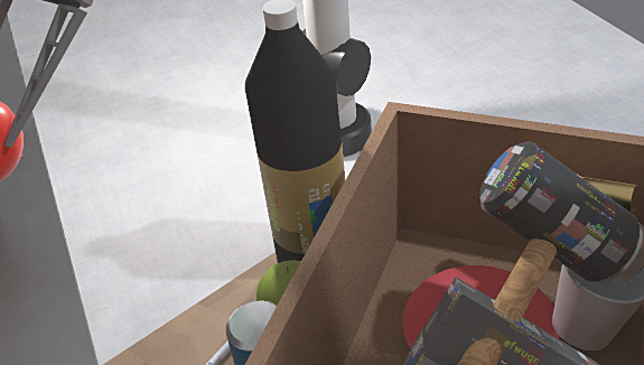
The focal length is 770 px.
Question: Tell me the distance between the cup seen at (593, 311) and the jar seen at (566, 215). I need it in inches. Leave out the unit.
Answer: 4.2

Question: Report the depth value at the cup seen at (593, 311). I need it in inches. Leave out the unit.
Answer: 27.1

Question: How far does pixel (565, 207) lie from the point of view of this shot? I need it in inches. Leave out the unit.
Answer: 25.4

Question: Work out how far pixel (221, 115) is from the camera's viewpoint. I need it in inches. Leave out the unit.
Answer: 44.3

